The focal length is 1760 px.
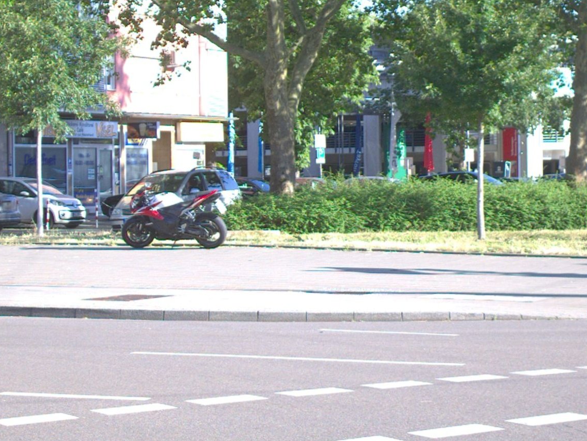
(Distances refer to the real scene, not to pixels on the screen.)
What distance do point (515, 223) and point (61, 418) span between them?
24939 millimetres

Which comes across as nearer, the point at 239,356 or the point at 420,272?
the point at 239,356

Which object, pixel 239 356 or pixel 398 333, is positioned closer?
pixel 239 356

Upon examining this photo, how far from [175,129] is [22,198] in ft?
71.4

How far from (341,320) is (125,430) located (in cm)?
828

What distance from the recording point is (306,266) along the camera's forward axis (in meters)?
25.6

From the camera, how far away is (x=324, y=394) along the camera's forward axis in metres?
11.4

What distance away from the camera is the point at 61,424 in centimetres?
1041

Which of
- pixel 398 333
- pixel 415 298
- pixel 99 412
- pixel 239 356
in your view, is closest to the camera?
pixel 99 412

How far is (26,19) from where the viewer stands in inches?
1338

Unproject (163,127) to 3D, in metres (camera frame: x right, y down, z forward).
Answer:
(-4.67, -3.31, 63.16)

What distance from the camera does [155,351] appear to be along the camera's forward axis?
14.5 meters

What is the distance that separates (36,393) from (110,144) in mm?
50792

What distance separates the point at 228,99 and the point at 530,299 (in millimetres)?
49577

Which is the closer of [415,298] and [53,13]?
[415,298]

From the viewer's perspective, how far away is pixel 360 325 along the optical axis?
56.9 feet

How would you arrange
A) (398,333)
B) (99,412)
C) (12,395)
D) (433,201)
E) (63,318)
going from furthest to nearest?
(433,201) > (63,318) > (398,333) > (12,395) > (99,412)

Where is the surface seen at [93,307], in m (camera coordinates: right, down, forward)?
(-2.17, 0.93, 19.08)

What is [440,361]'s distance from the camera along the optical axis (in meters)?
13.4

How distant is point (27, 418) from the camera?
10.7 meters

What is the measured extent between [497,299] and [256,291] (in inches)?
119

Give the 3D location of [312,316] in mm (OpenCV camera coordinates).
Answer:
(201, 1007, 18592)

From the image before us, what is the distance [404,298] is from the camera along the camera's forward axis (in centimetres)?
2051
